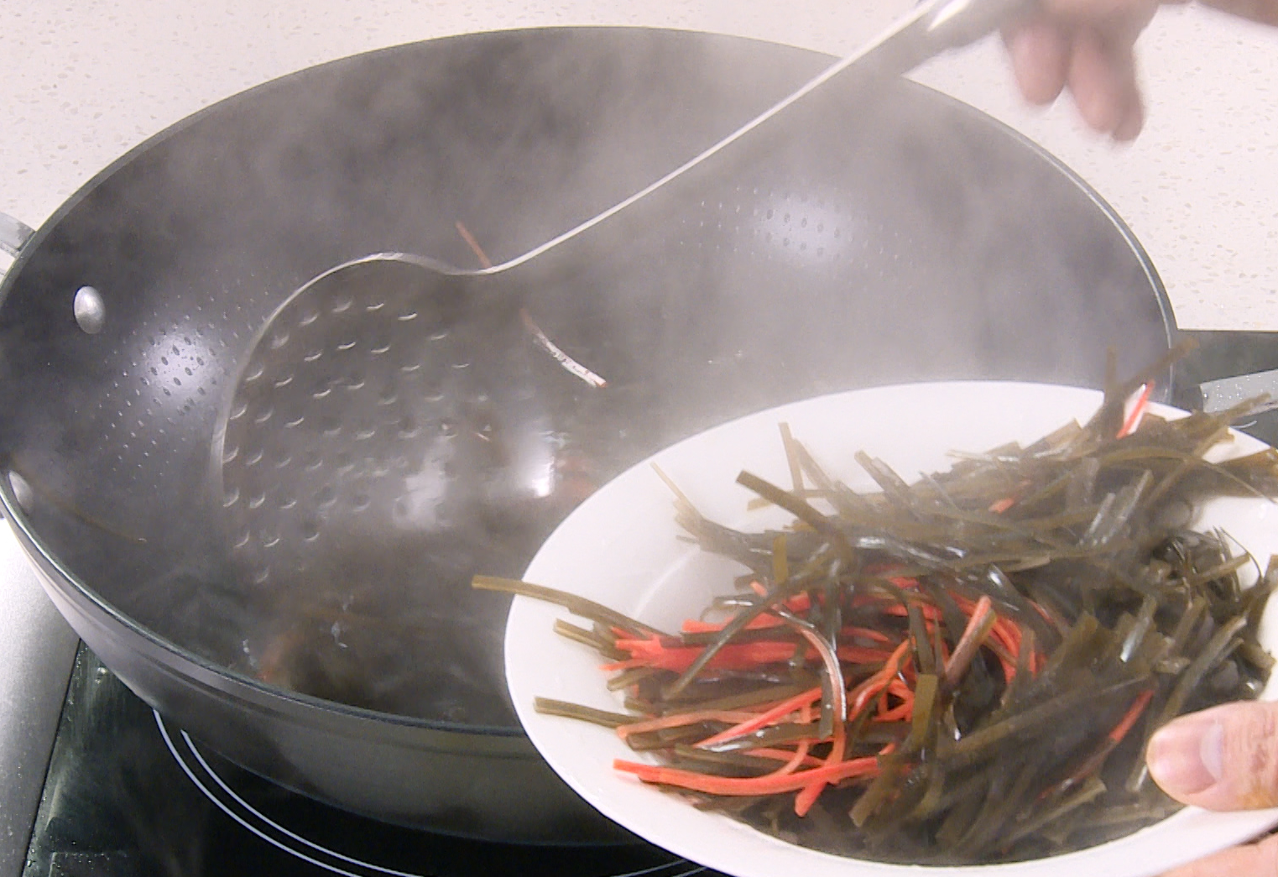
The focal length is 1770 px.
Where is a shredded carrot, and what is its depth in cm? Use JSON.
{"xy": [750, 781], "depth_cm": 44.1}
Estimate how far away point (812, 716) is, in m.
0.468
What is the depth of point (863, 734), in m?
0.462
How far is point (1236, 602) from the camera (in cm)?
46.5
